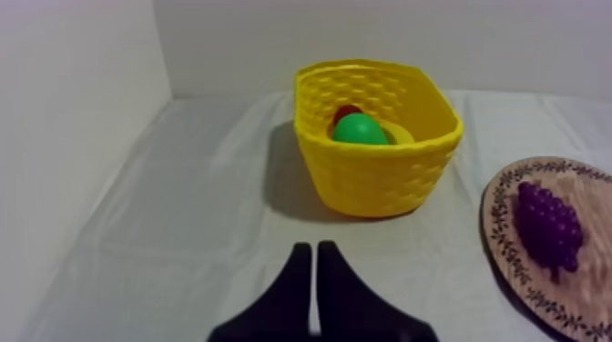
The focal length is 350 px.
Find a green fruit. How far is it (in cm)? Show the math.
Pixel: (362, 130)
Edges: (336, 126), (381, 130)
Size in pixels = √((381 - 336)² + (130 - 126)²) = 45 px
True size ≈ 6.2 cm
Depth = focal length × true size / size in pixels = 350 × 6.2 / 45 = 48.2 cm
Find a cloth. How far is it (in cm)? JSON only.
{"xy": [182, 209], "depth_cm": 46.0}
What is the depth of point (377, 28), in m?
0.64
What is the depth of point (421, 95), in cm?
47.8
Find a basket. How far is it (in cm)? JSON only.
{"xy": [378, 177], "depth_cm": 36.6}
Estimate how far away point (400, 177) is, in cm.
36.8
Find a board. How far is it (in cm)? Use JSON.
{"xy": [596, 201], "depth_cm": 38.7}
